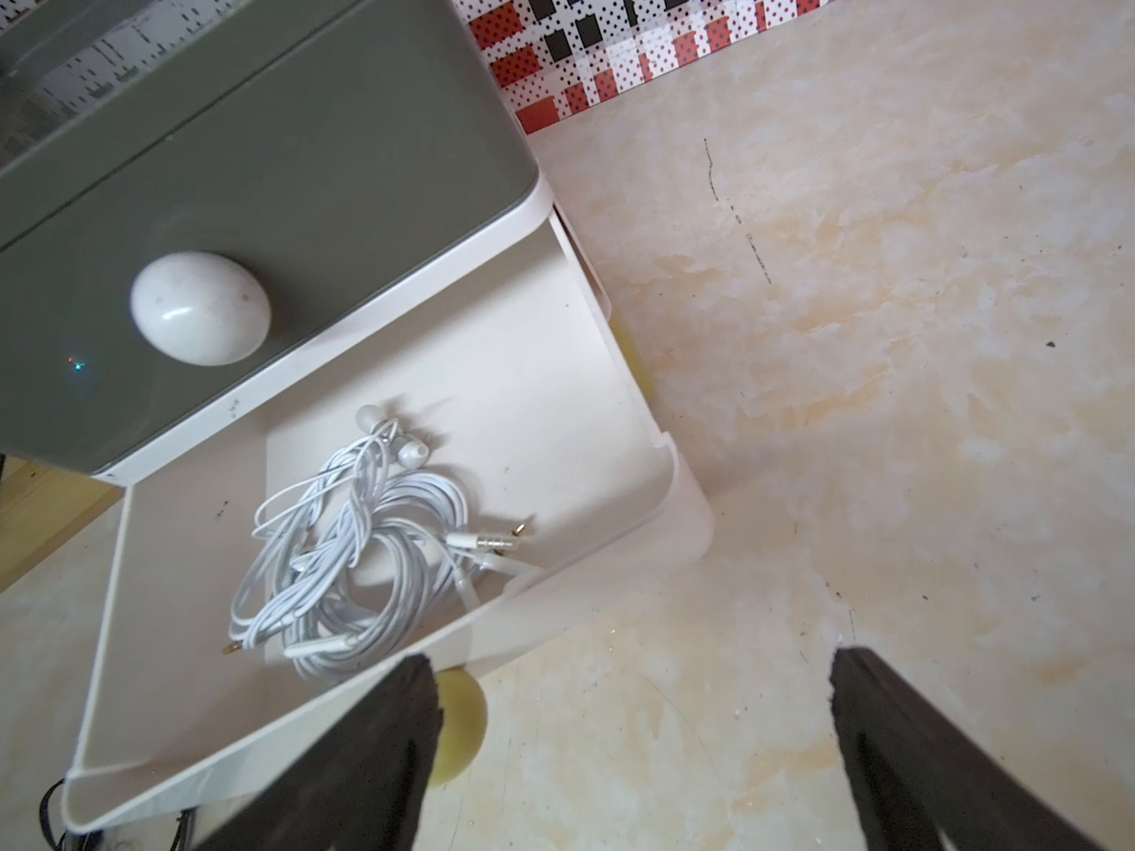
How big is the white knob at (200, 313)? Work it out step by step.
True span ≈ 3.0 cm
Edges: (200, 252), (200, 366)
Span in pixels = 366 - 252 = 114 px
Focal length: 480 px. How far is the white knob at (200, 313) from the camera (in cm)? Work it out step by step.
Depth = focal length * true span / span in pixels = 480 * 3.0 / 114 = 12.6 cm
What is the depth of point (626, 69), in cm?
44.9
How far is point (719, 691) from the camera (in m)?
0.214
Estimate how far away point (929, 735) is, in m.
0.073
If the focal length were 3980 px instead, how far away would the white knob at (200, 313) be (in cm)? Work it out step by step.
Depth = focal length * true span / span in pixels = 3980 * 3.0 / 114 = 104.7 cm
